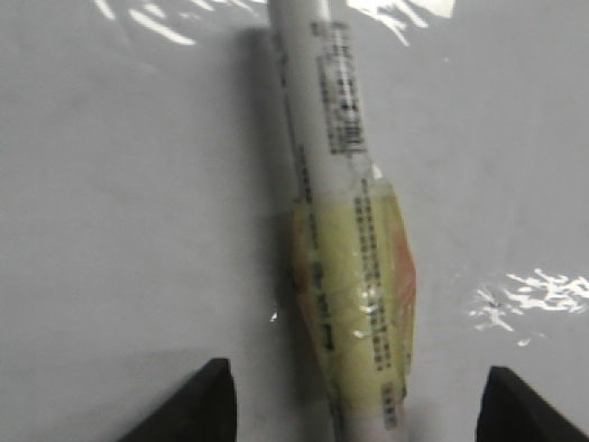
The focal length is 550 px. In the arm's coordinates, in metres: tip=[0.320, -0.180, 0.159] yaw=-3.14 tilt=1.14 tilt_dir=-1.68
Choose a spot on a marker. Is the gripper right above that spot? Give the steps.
Marker: pixel (349, 292)
Where the gripper would land: (357, 404)
Offset right in the picture ≈ -0.009 m
Offset up in the picture ≈ 0.008 m
Picture right, in the arm's axes = (cos(yaw), sin(yaw)) = (cos(-3.14), sin(-3.14)) = (-1.000, -0.002)
Picture up, in the arm's axes = (-sin(yaw), cos(yaw)) = (0.002, -1.000)
Move = offset right × picture right + offset up × picture up = -0.009 × (-1.000, -0.002) + 0.008 × (0.002, -1.000) = (0.009, -0.008) m
Goal = tip + move = (0.320, -0.180) + (0.009, -0.008) = (0.329, -0.188) m
Distance to move = √(0.009² + (-0.008)²) = 0.012 m
Lined up (within 0.02 m)? 0.012 < 0.02, so yes
